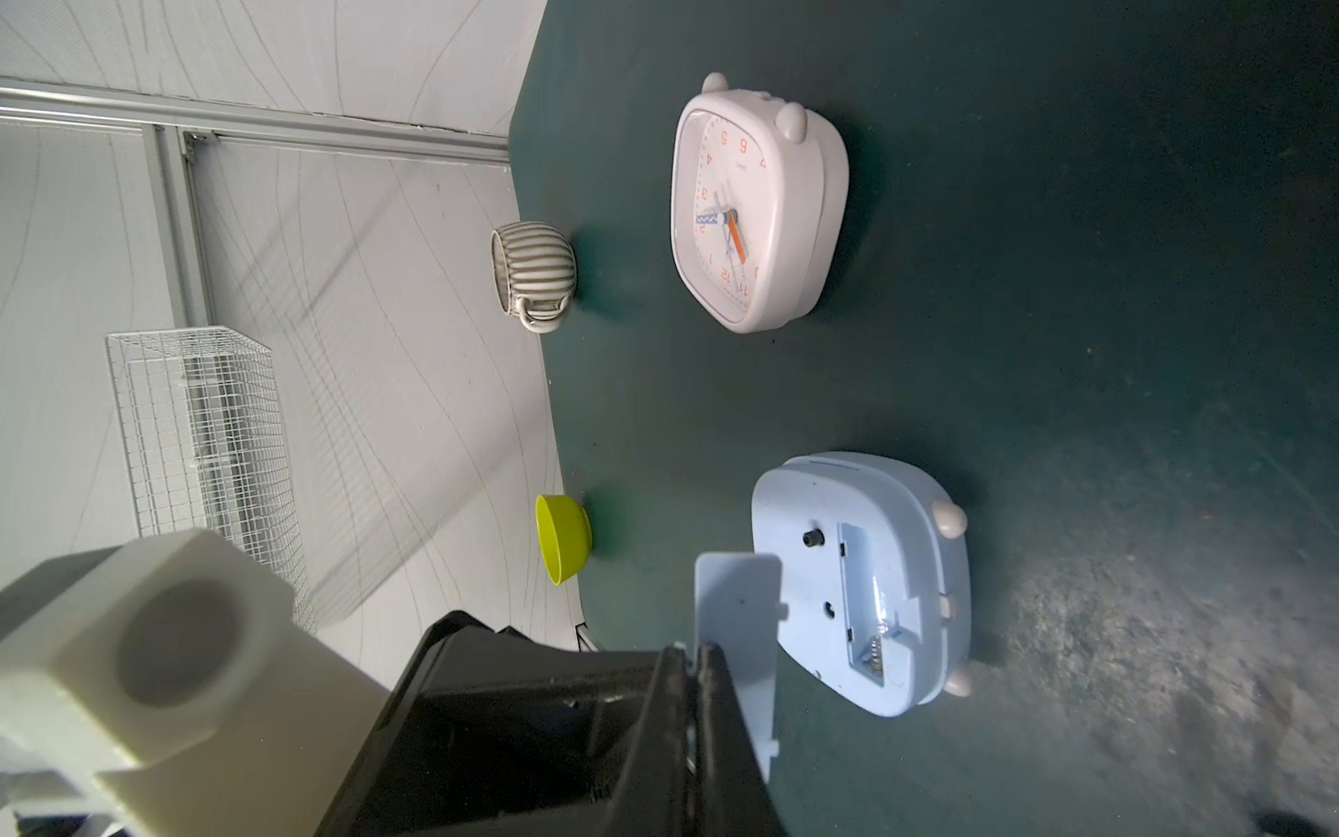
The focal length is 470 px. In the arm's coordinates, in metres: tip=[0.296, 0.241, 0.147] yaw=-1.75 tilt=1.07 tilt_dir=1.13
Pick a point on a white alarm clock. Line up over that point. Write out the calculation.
White alarm clock: pixel (760, 155)
Spot straight below the gripper: (1031, 523)
Error right in the image ≈ -0.090 m
Error up in the image ≈ 0.120 m
Image right, in the arm's axes = (cos(yaw), sin(yaw)) = (cos(-1.75), sin(-1.75)) = (-0.178, -0.984)
Image up, in the arm's axes = (-sin(yaw), cos(yaw)) = (0.984, -0.178)
Move = error right × image right + error up × image up = -0.090 × (-0.178, -0.984) + 0.120 × (0.984, -0.178) = (0.134, 0.067) m
Target = tip + move = (0.296, 0.241) + (0.134, 0.067) = (0.430, 0.308) m
Length of the move = √(0.134² + 0.067²) = 0.150 m
Lined up already (within 0.02 m)? 0.150 ≥ 0.02, so no
